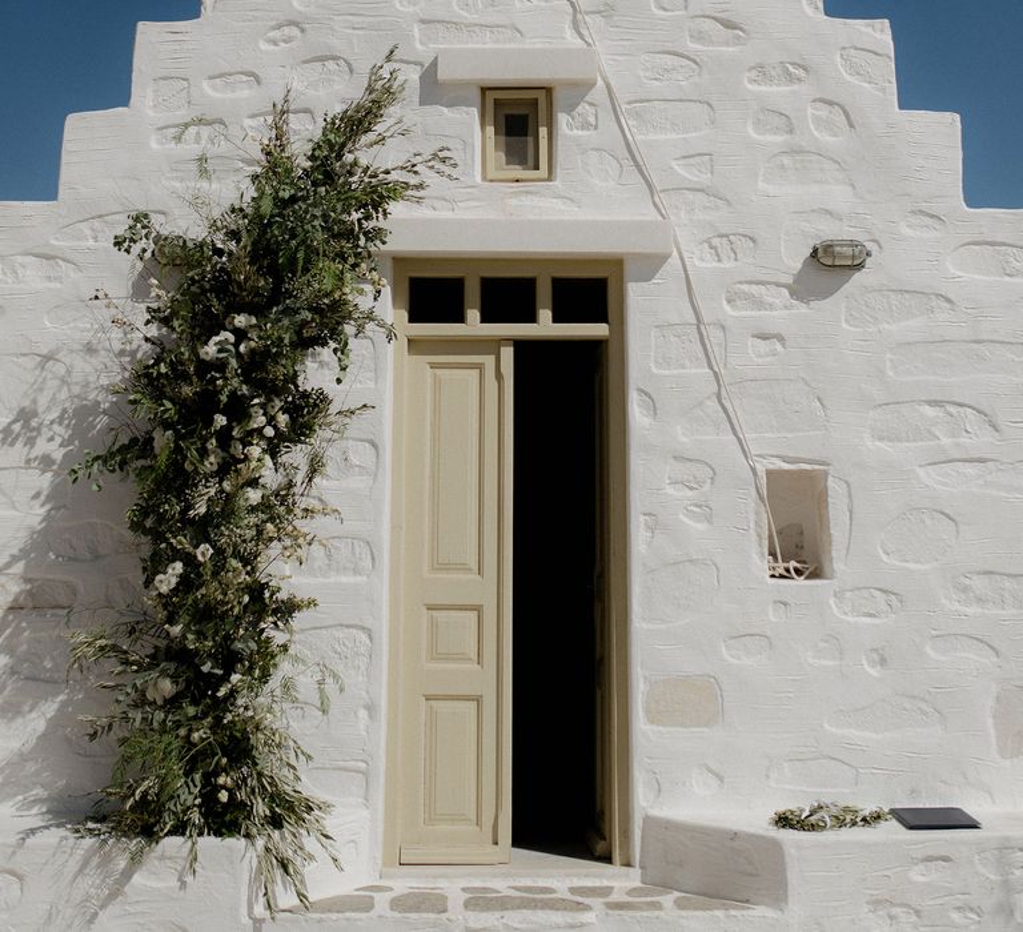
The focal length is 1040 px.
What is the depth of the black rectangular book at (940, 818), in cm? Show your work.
Edges: (893, 819), (974, 818)
True size: about 31.5 cm
Size in pixels = sqrt((974 - 893)^2 + (819 - 818)^2) = 81 px
Depth = focal length * true size / size in pixels = 1040 * 31.5 / 81 = 404.4 cm
